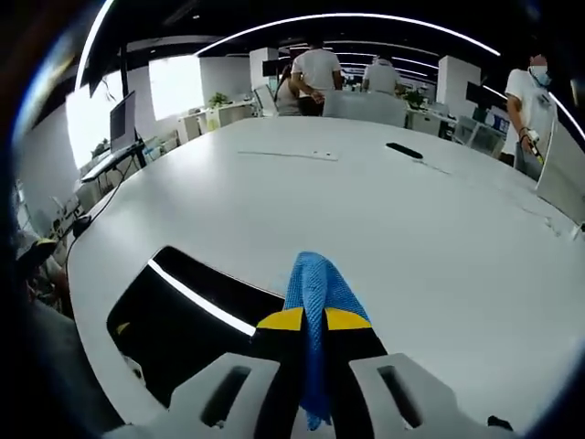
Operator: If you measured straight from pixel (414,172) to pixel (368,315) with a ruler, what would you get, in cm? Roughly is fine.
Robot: Just about 35 centimetres.
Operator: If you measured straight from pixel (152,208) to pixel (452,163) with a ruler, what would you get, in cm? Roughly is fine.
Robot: Just about 80 centimetres.
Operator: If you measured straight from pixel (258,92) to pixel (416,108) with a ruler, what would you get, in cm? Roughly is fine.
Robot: Just about 244 centimetres.
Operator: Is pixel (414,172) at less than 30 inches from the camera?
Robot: Yes.
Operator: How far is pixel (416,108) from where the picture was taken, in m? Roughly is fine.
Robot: Its depth is about 2.31 metres.
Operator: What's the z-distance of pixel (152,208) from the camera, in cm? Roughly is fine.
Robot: I'd estimate 31 centimetres.
